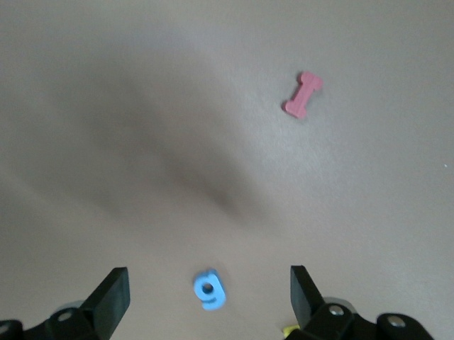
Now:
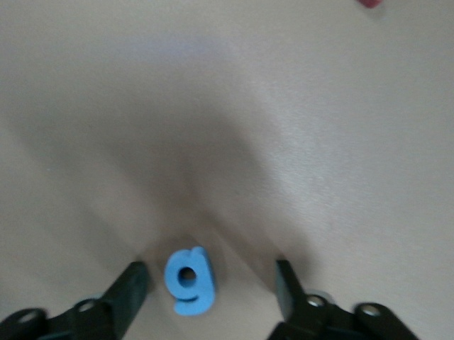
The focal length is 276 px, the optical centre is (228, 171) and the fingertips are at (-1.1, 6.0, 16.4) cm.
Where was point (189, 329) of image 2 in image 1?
[213, 316]
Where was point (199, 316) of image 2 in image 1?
[219, 308]
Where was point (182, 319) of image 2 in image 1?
[208, 312]
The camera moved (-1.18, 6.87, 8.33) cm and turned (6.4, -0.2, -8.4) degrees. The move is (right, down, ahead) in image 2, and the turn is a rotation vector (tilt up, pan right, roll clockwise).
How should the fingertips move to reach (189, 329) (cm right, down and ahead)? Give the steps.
Match in image 1: (213, 316)
Lens distortion: small, but the shift is too small to rely on once the turn is undone
Estimated depth ≈ 14.5 cm
Right of the camera = (x − centre x) × depth ÷ focal length = (189 − 228) × 14.5 ÷ 276 = -2.0 cm
Down from the camera = (y − centre y) × depth ÷ focal length = (329 − 171) × 14.5 ÷ 276 = 8.3 cm
From the fingertips = (right, down, depth) − fingertips = (-2.0, 8.3, 14.5) − (-1.1, 6.0, 16.4) = (-0.9, 2.3, -1.9) cm
Between the fingers? no
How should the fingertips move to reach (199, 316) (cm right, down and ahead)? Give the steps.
Match in image 1: (219, 308)
Lens distortion: small
Without the rotation = (219, 308) rotated by (-6.4, 0.2, 8.4) degrees = (196, 346)
Shift in y = 346 − 316 = 30 px
Pixels from centre = 346 − 171 = 175 px
Depth = (focal length × move down − pixels from centre × move ahead) ÷ shift = (276 × 6.87 − 175 × 8.33) ÷ 30 = (1896.12 − 1457.75) ÷ 30 = 438.37 ÷ 30 = 14.6 cm
Right of the camera ≈ -1.6 cm
Down from the camera ≈ 7.8 cm
From the fingertips = (right, down, depth) − fingertips = (-1.6, 7.8, 14.6) − (-1.1, 6.0, 16.4) = (-0.5, 1.8, -1.8) cm
Between the fingers? maybe
